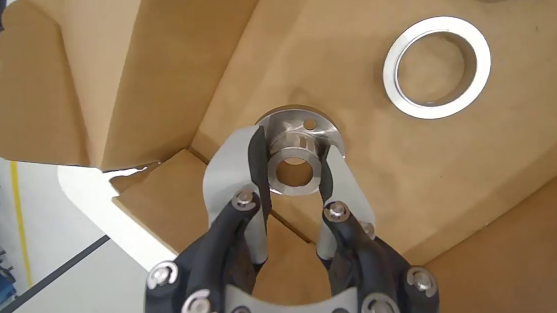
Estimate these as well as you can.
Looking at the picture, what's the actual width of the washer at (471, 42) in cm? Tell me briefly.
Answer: Close to 4.9 centimetres.
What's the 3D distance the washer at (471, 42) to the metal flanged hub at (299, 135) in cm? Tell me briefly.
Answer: Roughly 9.2 centimetres.
